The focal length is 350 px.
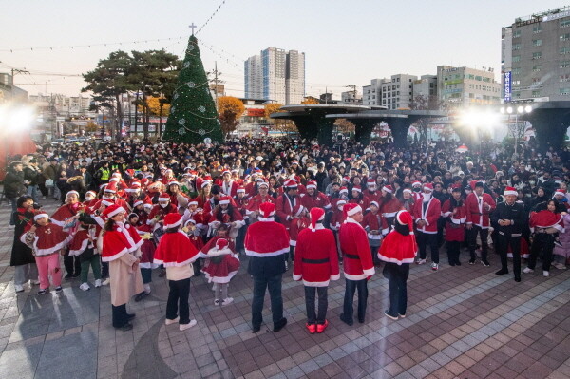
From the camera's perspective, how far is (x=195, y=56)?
28.2 m

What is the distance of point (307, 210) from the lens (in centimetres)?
823

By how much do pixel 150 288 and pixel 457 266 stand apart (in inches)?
275

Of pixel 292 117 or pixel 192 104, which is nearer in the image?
pixel 192 104

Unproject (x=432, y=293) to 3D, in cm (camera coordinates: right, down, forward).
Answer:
(288, 204, 679)

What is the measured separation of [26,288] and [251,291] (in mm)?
4619

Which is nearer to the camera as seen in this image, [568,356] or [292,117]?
[568,356]

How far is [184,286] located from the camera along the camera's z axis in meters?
5.50

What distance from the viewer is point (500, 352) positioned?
4.90 meters

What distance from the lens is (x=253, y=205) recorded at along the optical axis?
27.6 feet

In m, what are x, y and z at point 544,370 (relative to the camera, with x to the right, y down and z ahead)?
(3.37, 2.35, 4.51)

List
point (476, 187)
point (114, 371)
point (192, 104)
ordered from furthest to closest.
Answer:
point (192, 104) → point (476, 187) → point (114, 371)

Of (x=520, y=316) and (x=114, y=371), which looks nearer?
(x=114, y=371)

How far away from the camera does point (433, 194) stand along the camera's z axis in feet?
29.7

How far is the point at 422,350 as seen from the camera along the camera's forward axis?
4961mm

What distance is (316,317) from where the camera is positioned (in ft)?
18.5

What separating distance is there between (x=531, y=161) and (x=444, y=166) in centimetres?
678

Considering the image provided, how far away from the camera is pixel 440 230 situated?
30.3 ft

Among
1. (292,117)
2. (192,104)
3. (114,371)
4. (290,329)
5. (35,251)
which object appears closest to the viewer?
(114,371)

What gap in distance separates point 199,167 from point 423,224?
840 cm

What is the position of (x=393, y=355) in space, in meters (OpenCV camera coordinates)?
(1.52, 2.32, 4.85)

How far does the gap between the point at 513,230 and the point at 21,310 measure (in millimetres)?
9719

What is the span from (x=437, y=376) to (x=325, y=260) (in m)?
2.07
